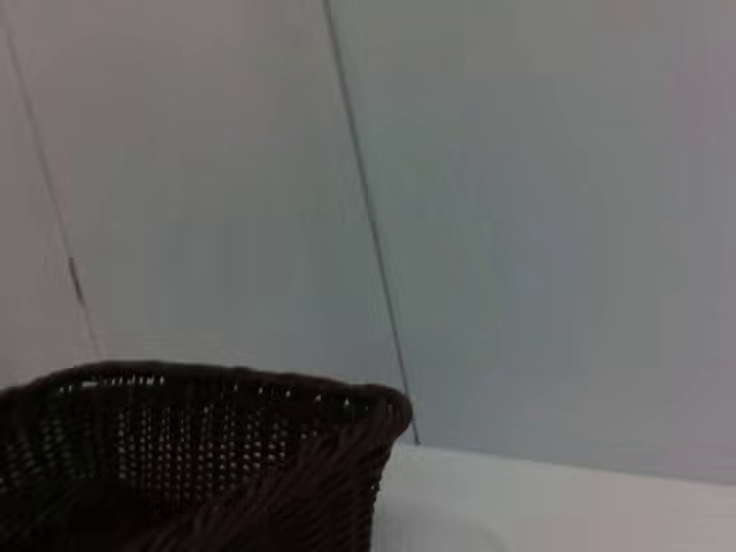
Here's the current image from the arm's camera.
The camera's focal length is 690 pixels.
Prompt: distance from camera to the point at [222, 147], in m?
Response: 0.569 m or so.

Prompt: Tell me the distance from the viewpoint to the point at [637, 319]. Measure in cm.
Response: 42.3 cm, roughly.

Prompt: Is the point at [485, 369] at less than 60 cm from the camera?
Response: yes

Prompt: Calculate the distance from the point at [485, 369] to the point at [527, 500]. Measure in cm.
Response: Somewhere around 9.1 cm.

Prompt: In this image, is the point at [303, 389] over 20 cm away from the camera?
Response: yes

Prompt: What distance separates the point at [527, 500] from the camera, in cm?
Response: 46.3 cm, roughly.

